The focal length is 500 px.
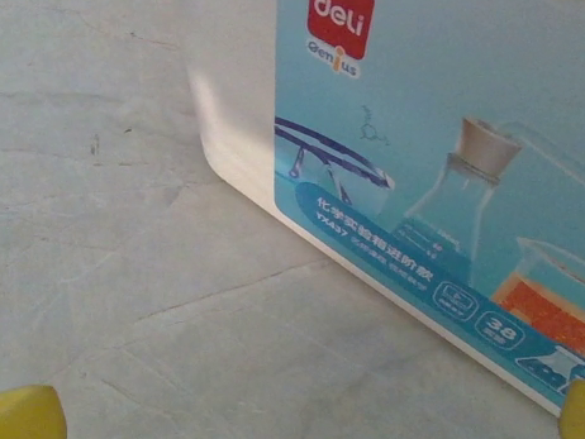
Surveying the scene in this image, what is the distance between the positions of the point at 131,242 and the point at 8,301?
0.04 meters

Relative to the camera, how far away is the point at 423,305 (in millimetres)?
153

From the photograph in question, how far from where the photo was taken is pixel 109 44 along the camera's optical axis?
0.25m

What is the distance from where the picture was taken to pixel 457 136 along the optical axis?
4.02 inches

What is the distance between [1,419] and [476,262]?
10.5 centimetres

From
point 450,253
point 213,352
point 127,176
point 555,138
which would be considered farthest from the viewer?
point 127,176

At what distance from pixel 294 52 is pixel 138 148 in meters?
0.11

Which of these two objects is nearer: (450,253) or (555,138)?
(555,138)

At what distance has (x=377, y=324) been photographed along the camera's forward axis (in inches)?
6.41

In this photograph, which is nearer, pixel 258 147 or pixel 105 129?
pixel 258 147

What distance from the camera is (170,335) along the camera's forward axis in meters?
0.15

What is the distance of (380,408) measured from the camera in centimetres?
14.6

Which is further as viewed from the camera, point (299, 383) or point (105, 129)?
point (105, 129)

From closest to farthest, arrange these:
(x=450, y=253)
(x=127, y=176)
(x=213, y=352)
(x=450, y=253) < (x=213, y=352) < (x=127, y=176)

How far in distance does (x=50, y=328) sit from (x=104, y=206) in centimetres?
4.9

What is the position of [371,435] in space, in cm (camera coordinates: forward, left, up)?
(14.1, -2.3, -6.2)

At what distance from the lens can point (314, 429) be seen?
14.1cm

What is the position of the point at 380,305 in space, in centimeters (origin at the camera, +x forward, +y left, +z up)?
(16.7, -3.0, -2.9)

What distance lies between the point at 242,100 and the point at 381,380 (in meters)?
0.09

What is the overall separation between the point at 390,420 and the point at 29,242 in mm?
133

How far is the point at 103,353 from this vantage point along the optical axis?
150 mm

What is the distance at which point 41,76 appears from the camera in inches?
8.94

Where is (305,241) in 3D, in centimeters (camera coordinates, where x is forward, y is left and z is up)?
(18.2, -0.5, -0.8)
